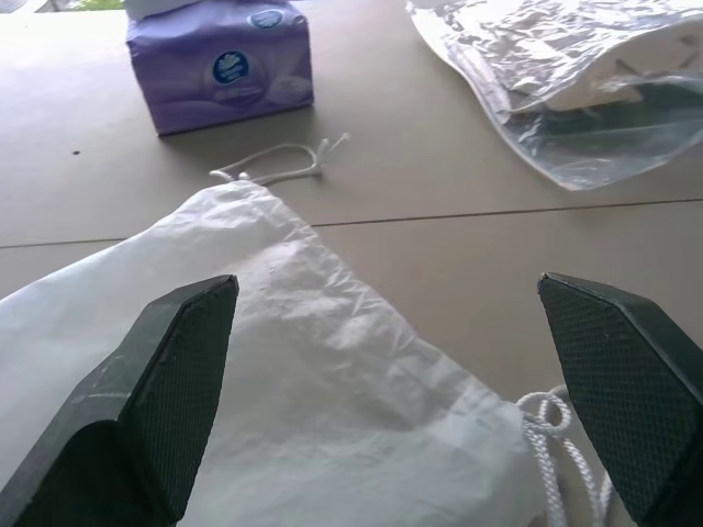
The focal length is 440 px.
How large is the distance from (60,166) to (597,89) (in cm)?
31.5

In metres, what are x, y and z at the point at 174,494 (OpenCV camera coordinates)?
(-0.028, 0.036, 0.068)

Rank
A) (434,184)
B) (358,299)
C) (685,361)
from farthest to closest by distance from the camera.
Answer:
(434,184), (358,299), (685,361)

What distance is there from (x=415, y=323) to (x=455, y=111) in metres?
0.167

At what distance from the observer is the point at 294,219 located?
0.661 feet

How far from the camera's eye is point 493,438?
0.133 m

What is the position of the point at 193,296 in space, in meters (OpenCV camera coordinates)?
(-0.029, 0.006, 0.081)

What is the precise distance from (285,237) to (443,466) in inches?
4.34

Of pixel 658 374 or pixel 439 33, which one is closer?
pixel 658 374

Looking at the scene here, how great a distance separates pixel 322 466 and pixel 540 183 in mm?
182

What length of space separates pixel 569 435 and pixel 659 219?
134 mm

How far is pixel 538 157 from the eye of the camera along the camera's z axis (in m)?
0.236

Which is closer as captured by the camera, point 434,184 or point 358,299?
point 358,299

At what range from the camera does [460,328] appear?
0.170 metres

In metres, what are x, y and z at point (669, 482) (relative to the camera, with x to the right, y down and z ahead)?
(0.045, 0.031, 0.062)

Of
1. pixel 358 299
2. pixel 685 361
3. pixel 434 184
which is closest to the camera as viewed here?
pixel 685 361

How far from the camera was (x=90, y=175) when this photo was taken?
251 millimetres

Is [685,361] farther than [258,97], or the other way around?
[258,97]

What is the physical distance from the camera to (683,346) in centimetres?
6.6

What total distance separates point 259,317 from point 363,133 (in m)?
0.159

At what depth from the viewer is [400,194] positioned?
9.06 inches

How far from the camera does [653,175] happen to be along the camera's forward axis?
0.234m

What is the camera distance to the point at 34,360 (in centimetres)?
15.9
